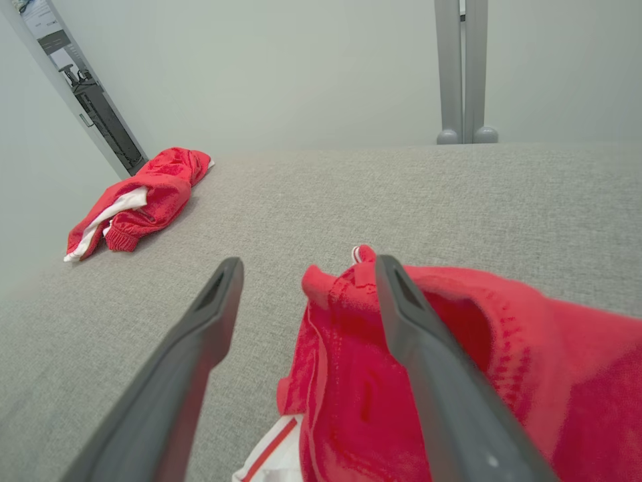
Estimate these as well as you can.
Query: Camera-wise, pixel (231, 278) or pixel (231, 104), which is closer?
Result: pixel (231, 278)
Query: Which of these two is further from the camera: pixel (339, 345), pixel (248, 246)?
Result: pixel (248, 246)
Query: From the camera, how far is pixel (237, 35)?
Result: approximately 697 mm
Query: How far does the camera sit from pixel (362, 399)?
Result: approximately 132 mm
